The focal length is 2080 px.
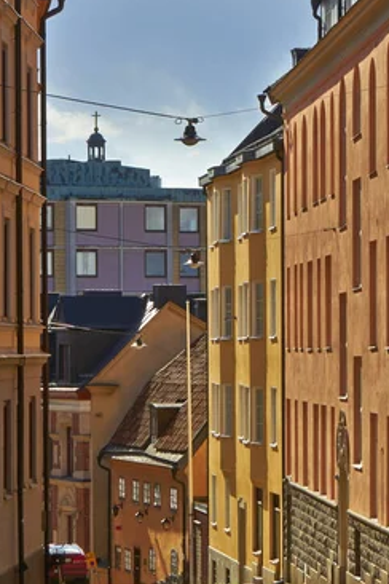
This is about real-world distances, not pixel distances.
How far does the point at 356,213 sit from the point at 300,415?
8777 mm

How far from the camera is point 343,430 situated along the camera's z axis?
142 ft

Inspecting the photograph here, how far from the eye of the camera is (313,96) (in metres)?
48.8

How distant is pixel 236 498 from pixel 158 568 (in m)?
12.9

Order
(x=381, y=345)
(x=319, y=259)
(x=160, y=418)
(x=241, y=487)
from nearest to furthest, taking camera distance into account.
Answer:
(x=381, y=345), (x=319, y=259), (x=241, y=487), (x=160, y=418)

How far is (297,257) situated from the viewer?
50.4 metres

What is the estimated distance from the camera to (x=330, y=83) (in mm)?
45975

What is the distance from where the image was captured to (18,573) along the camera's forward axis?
37591 mm

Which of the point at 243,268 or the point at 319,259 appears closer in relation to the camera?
the point at 319,259

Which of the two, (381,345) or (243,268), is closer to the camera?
(381,345)

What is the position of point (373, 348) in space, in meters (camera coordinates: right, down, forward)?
(3.42, 1.08, 39.63)

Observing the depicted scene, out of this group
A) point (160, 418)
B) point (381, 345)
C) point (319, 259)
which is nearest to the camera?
point (381, 345)

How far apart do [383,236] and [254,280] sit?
58.4ft

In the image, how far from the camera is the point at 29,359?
3875 centimetres

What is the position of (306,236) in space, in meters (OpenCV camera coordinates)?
(2.63, -1.29, 48.67)

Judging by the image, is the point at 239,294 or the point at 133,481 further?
the point at 133,481

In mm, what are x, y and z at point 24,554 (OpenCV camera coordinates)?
(-3158, 4877, 38564)

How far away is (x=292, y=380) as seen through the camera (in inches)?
2012

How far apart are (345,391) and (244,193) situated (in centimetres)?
1451

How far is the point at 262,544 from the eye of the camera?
180 feet

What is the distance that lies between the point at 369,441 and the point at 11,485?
7.26 meters

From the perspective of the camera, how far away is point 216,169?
2350 inches

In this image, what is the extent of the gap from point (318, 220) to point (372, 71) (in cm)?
717
